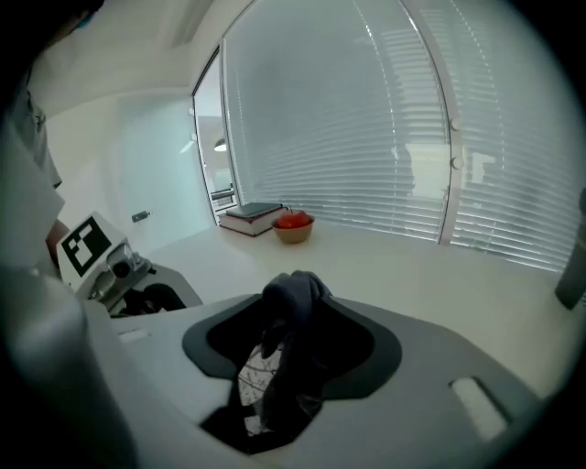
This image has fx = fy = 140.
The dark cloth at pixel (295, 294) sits 9cm from the camera.
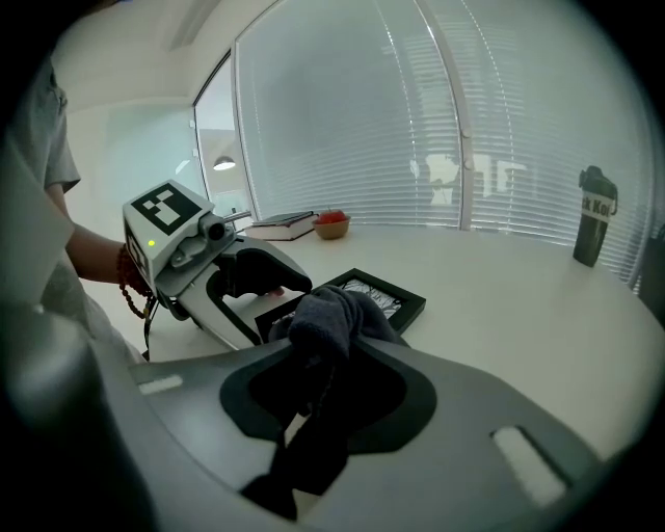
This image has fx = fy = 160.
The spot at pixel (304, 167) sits 66cm from the camera.
